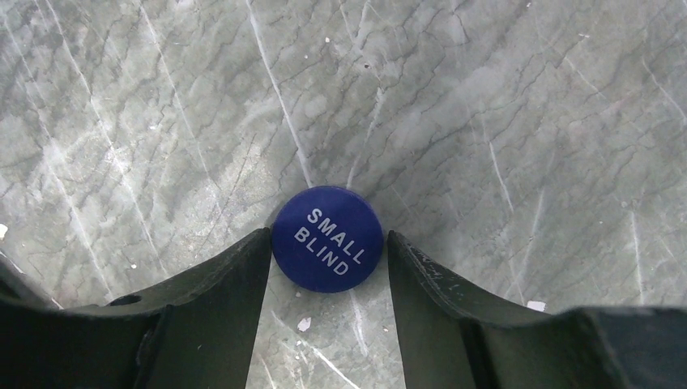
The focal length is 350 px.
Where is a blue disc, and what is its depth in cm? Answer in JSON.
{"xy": [327, 235], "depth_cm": 14.7}
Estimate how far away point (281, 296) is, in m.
0.160
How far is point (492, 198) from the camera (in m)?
0.148
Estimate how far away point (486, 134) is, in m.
0.142
